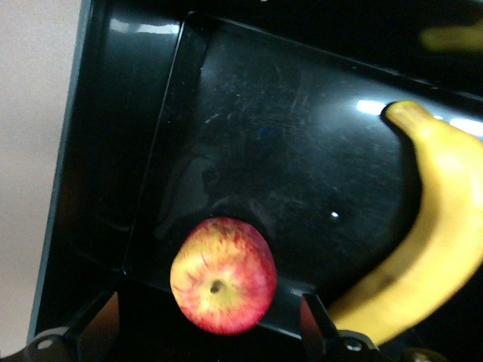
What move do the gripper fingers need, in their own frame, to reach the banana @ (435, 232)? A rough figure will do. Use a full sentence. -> For the tool tip to get to the banana @ (435, 232), move it 14 centimetres right, 4 centimetres up and 4 centimetres forward.
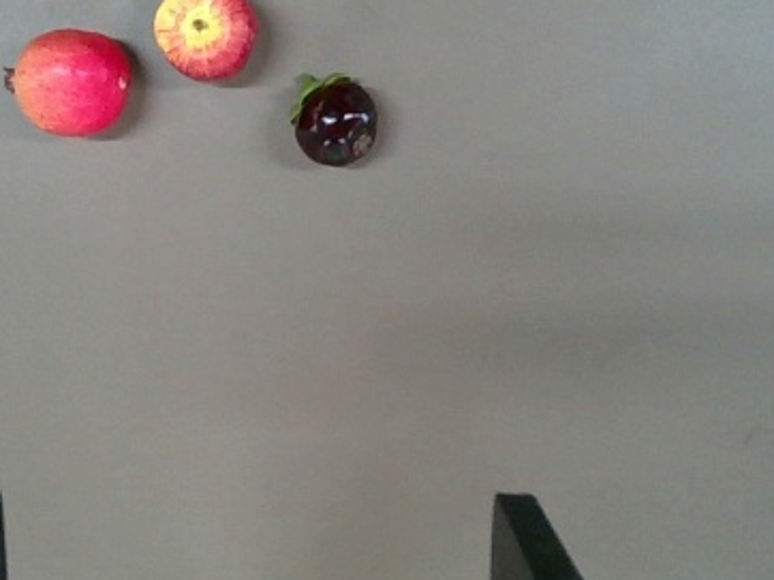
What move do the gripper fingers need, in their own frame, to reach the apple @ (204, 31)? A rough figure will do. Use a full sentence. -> For the tool tip to get to the apple @ (204, 31), move it 5 centimetres left, 16 centimetres up and 41 centimetres forward.
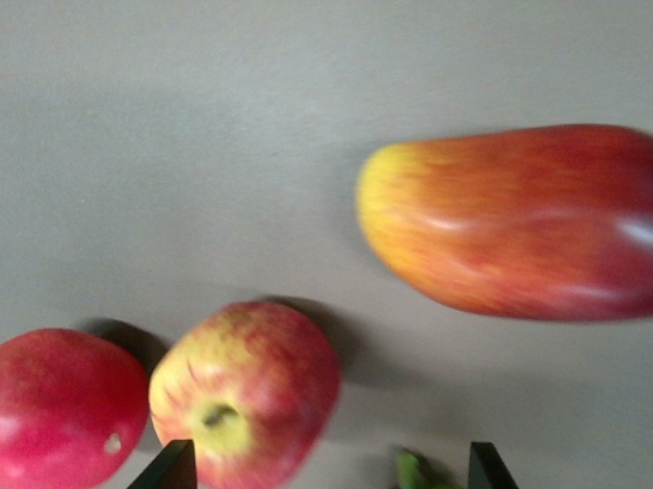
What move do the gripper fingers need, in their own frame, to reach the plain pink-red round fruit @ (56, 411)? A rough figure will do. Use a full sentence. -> For the tool tip to get to the plain pink-red round fruit @ (56, 411), move it 11 centimetres left, 1 centimetre up and 2 centimetres forward.
